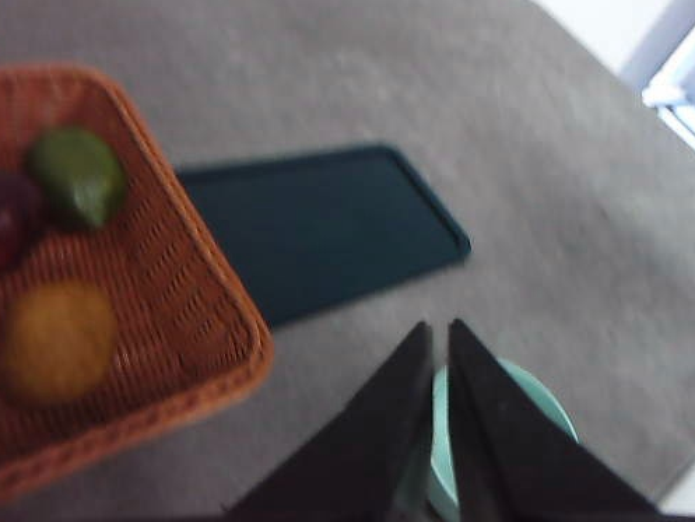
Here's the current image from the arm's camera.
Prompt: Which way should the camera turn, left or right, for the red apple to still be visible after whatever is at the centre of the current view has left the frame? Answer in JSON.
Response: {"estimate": "left"}

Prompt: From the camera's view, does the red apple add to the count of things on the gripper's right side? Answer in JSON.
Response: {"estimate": "no"}

